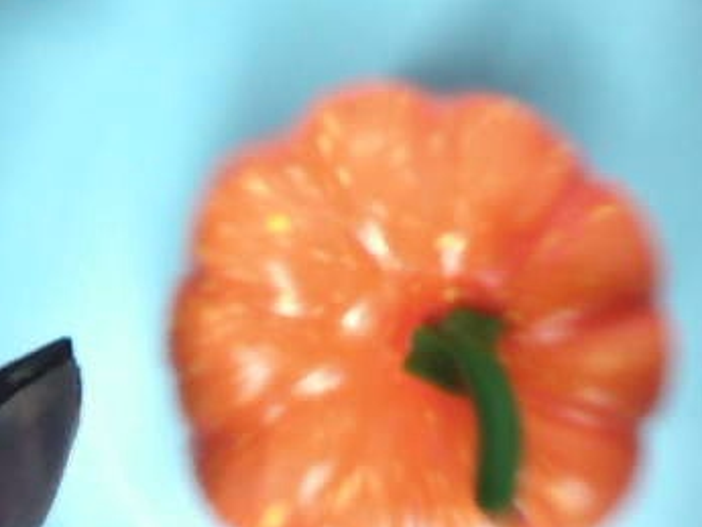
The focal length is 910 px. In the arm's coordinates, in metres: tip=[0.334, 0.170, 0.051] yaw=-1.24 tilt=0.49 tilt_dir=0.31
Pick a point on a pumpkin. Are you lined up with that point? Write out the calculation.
Pumpkin: at (420, 334)
Going straight down, the gripper lands at: (404, 364)
Offset right in the picture ≈ 0.002 m
Offset up in the picture ≈ 0.005 m
Picture right, in the arm's axes = (cos(yaw), sin(yaw)) = (cos(-1.24), sin(-1.24)) = (0.325, -0.946)
Picture up, in the arm's axes = (-sin(yaw), cos(yaw)) = (0.946, 0.325)
Move = offset right × picture right + offset up × picture up = 0.002 × (0.325, -0.946) + 0.005 × (0.946, 0.325) = (0.005, 0.000) m
New position = tip + move = (0.334, 0.170) + (0.005, 0.000) = (0.339, 0.170) m
Length of the move = √(0.005² + 0.000²) = 0.005 m
Lined up (within 0.02 m)? 0.005 < 0.02, so yes
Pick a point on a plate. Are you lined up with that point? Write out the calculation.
Plate: at (45, 108)
Going straight down, the gripper lands at: (404, 364)
Offset right in the picture ≈ -0.068 m
Offset up in the picture ≈ 0.043 m
Picture right, in the arm's axes = (cos(yaw), sin(yaw)) = (cos(-1.24), sin(-1.24)) = (0.325, -0.946)
Picture up, in the arm's axes = (-sin(yaw), cos(yaw)) = (0.946, 0.325)
Move = offset right × picture right + offset up × picture up = -0.068 × (0.325, -0.946) + 0.043 × (0.946, 0.325) = (0.019, 0.078) m
New position = tip + move = (0.334, 0.170) + (0.019, 0.078) = (0.353, 0.248) m
Length of the move = √(0.019² + 0.078²) = 0.080 m
Lined up (within 0.02 m)? 0.080 ≥ 0.02, so no
